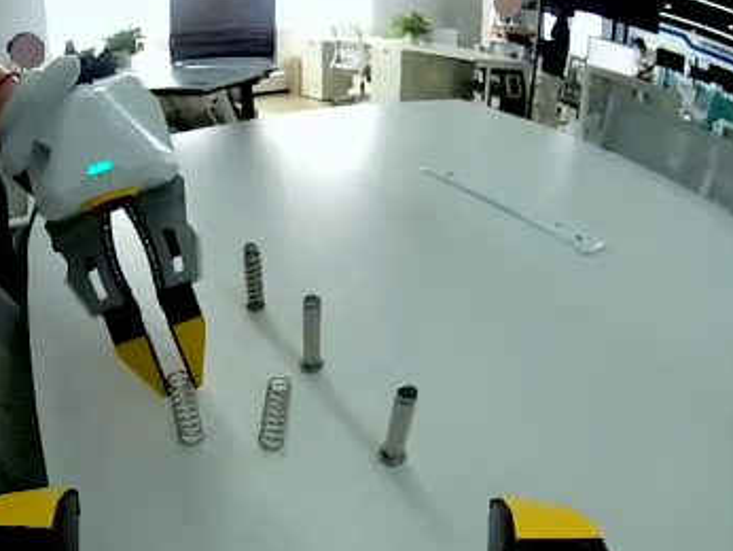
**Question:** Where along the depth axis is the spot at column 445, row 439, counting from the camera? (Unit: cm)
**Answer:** ~27.0 cm.

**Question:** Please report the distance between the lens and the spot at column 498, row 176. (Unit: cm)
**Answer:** ~69.6 cm.

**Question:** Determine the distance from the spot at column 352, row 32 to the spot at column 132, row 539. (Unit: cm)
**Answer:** ~480.7 cm.

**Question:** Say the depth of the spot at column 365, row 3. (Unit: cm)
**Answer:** ~448.8 cm.

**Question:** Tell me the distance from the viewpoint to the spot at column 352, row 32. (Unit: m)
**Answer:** ~4.195 m.

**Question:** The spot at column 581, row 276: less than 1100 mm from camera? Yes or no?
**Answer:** Yes.

